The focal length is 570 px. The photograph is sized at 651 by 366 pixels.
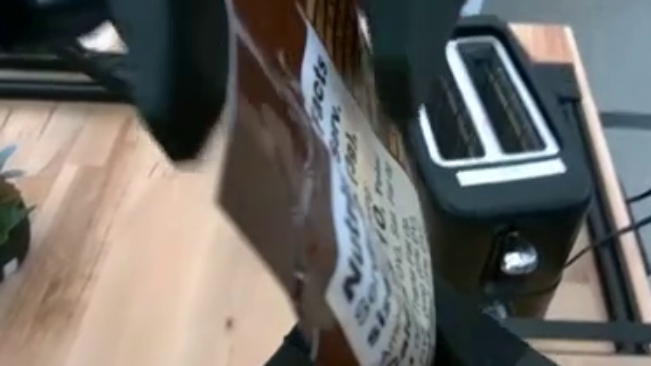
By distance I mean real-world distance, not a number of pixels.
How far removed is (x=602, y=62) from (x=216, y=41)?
2.147 m

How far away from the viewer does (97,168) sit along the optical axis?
1.999 ft

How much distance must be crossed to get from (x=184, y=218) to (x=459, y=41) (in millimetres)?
306

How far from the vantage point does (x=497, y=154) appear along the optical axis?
39.3 centimetres

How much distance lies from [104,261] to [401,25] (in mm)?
517

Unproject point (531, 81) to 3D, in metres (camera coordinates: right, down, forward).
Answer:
(0.160, -0.079, 0.442)

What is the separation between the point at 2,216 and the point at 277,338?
0.246 m

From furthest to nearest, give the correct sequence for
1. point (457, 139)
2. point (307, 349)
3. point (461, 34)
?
1. point (461, 34)
2. point (457, 139)
3. point (307, 349)

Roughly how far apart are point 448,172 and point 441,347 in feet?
1.026

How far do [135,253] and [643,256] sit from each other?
46.8 cm

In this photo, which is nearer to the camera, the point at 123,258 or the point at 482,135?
the point at 482,135

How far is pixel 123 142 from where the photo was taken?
63.4 centimetres

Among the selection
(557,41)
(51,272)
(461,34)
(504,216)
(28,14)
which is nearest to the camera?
(28,14)

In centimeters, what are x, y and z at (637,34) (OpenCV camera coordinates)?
(114.0, -54.2, 205.8)

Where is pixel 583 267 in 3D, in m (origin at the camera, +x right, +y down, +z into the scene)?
(0.229, 0.075, 0.496)

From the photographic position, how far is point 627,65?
193.8 centimetres

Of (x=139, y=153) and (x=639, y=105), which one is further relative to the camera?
(x=639, y=105)

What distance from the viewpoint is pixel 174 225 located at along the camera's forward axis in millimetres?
556

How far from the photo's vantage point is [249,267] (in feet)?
1.709

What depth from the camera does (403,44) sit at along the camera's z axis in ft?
0.222

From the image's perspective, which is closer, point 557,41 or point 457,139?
point 457,139

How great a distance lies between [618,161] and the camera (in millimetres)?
1636

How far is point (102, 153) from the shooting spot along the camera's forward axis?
2.044ft
